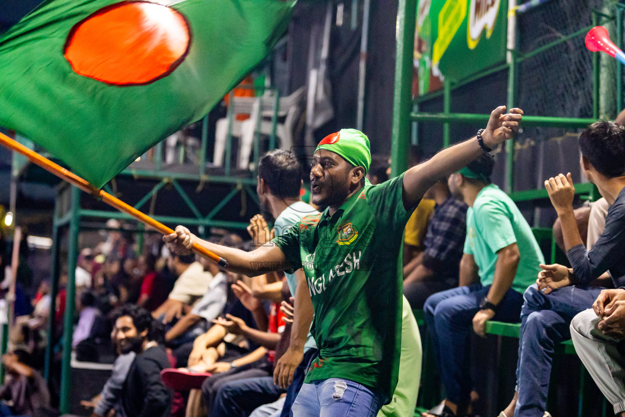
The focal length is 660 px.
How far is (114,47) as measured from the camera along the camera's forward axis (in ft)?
10.9

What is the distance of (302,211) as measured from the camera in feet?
12.0

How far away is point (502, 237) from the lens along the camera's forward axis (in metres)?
3.83

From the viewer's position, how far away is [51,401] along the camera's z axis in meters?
8.91

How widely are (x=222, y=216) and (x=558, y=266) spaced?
700 centimetres

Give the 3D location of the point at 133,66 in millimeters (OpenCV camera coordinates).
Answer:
(-895, -708, 3271)

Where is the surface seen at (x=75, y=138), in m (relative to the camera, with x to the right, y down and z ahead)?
(-1.10, -0.32, 3.03)

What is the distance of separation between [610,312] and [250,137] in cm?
824

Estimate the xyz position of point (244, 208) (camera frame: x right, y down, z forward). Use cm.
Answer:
(-101, 0, 967)

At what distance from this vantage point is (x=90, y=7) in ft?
10.5

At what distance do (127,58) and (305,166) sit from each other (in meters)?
1.05

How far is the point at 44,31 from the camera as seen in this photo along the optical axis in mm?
3139

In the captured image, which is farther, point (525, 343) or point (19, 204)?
point (19, 204)

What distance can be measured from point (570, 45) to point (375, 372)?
13.6 feet

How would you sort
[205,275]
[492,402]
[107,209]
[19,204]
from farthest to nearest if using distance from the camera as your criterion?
1. [19,204]
2. [107,209]
3. [205,275]
4. [492,402]

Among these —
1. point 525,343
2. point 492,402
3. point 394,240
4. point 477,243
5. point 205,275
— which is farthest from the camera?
point 205,275

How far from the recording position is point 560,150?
5492mm

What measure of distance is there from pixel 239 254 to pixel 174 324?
15.7 ft

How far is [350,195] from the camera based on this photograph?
274 centimetres

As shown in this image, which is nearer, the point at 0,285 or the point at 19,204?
the point at 0,285

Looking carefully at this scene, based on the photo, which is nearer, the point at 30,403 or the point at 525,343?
the point at 525,343

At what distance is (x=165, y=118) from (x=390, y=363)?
156 cm

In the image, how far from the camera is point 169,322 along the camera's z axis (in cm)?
741
